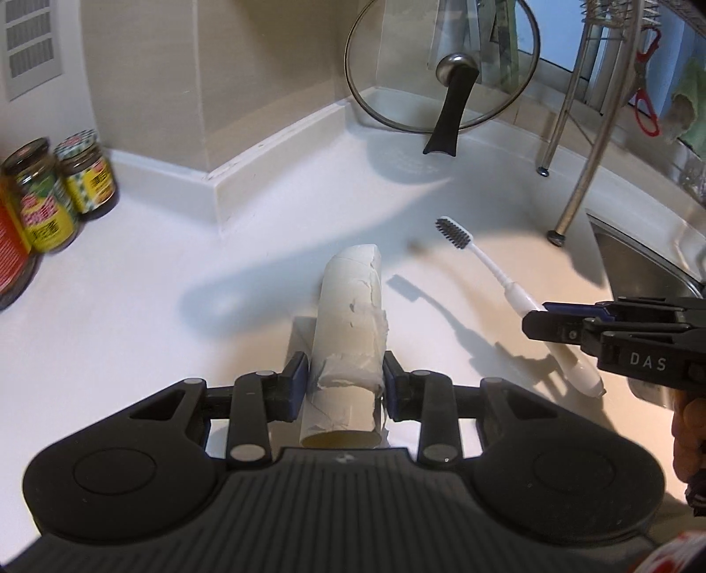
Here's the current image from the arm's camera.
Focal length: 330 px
Query: Please report the distance between the lens and the spot at (476, 90). Reply in plain English.
Result: Maybe 52.4 centimeters.
Query: Is the spot at (308, 325) in excess of 44 centimeters from the lens? Yes or no?
Result: no
Query: Please estimate how far the spot at (580, 85) lies from the spot at (193, 272). Reply in plain English.
Result: I get 83.2 centimeters.
Query: Estimate the camera's range to the spot at (353, 151). Reply in plain English.
Result: About 46.7 centimeters from the camera.
Query: Hey, which is nearer the camera, the spot at (470, 399) or the spot at (193, 272)? Reply in plain English.
Result: That's the spot at (470, 399).
Query: Would you say the spot at (580, 85) is behind the spot at (613, 351), depth-wise, from the camera's view? Yes or no?
Result: yes
Query: Between the spot at (613, 351) and the spot at (476, 90), how far is it? Reply in plain English.
Result: About 58.3 centimeters, straight-line.
